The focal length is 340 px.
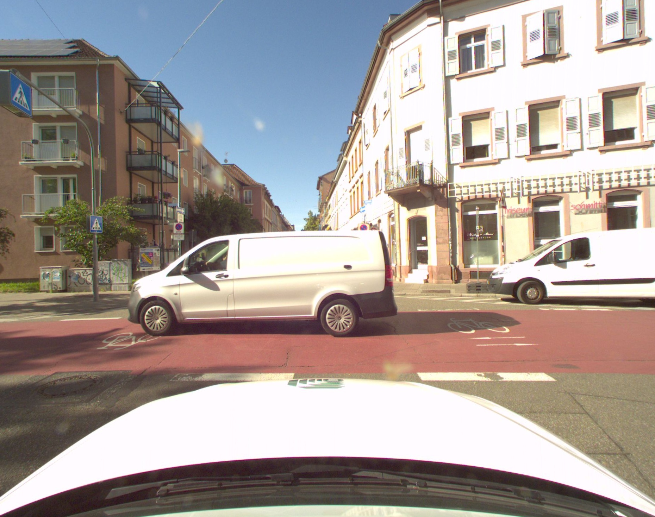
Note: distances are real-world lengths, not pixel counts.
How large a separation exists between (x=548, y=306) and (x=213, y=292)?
8.24 meters

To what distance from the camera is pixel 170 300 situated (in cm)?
630

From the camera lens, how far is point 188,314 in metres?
6.35

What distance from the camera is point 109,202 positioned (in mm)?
16353

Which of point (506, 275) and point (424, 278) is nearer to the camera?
point (506, 275)

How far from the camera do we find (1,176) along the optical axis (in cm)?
1758

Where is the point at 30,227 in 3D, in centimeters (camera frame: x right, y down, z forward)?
(-1619, -166, 1775)

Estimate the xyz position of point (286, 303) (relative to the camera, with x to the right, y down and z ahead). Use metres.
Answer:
(-0.75, 0.80, 6.11)

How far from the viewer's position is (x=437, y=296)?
1201 centimetres

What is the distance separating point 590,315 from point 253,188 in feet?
167

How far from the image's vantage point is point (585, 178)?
13.3 meters

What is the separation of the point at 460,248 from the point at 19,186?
74.8 feet

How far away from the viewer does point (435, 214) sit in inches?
592

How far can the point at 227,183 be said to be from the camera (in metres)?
44.7

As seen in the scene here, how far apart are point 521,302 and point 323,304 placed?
658 centimetres

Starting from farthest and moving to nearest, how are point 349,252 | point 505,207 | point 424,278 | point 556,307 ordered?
point 424,278, point 505,207, point 556,307, point 349,252

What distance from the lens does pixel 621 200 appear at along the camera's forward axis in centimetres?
1529

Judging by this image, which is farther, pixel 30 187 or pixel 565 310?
pixel 30 187

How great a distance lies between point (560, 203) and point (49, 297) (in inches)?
799

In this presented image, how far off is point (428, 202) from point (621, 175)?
6726 millimetres

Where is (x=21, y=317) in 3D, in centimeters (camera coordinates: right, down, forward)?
(-851, 160, 911)

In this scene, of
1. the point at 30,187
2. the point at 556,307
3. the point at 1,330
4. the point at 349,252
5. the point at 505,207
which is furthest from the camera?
the point at 30,187

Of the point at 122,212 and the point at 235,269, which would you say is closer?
the point at 235,269
